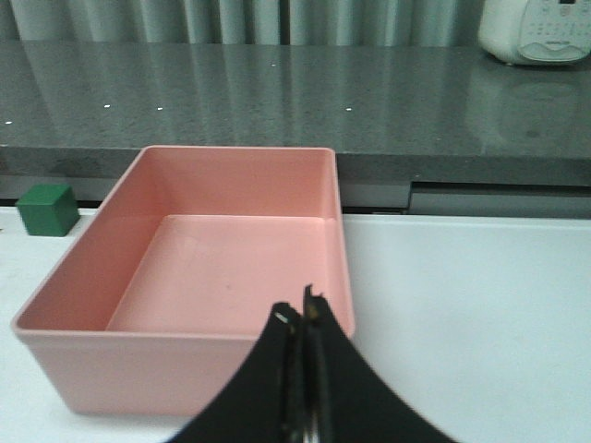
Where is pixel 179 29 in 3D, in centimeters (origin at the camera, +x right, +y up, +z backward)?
(-28.4, 45.4, -115.0)

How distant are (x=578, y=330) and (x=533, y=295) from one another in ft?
0.179

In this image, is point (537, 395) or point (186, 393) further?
point (537, 395)

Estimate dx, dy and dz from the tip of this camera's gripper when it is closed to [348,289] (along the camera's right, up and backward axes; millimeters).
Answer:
(39, -27, -226)

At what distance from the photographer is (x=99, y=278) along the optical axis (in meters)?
0.437

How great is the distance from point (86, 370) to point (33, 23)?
109.4cm

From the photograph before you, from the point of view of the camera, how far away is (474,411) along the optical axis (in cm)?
37.4

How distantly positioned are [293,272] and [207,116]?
304 millimetres

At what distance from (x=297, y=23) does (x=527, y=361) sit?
0.923 metres

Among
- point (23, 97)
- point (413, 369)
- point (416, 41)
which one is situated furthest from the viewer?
point (416, 41)

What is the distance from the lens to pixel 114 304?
0.465m

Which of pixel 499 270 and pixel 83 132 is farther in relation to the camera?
pixel 83 132

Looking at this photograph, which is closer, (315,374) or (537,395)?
(315,374)

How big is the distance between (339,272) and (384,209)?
27.0 cm

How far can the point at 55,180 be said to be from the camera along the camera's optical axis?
62.0 cm

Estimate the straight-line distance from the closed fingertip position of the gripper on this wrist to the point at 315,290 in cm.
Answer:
38.1

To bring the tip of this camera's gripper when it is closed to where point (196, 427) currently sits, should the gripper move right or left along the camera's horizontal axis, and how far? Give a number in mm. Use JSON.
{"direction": "left", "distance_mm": 17}

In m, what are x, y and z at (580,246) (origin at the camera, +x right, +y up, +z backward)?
(0.354, -0.044, -0.565)

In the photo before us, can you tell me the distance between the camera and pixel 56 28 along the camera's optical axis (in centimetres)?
115.2

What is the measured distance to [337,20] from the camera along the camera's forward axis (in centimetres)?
109.1

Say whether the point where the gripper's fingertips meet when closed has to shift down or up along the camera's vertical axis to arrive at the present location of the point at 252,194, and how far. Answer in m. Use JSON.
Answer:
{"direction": "up", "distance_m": 0.054}

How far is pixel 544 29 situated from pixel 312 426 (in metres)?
0.965

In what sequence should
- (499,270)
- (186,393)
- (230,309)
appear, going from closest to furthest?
(186,393) < (230,309) < (499,270)

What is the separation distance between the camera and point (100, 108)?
71.4 cm

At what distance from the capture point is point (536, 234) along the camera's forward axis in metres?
0.585

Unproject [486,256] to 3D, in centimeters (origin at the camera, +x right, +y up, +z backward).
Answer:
(23.2, -5.4, -54.8)

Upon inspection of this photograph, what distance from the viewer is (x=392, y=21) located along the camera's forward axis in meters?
1.077
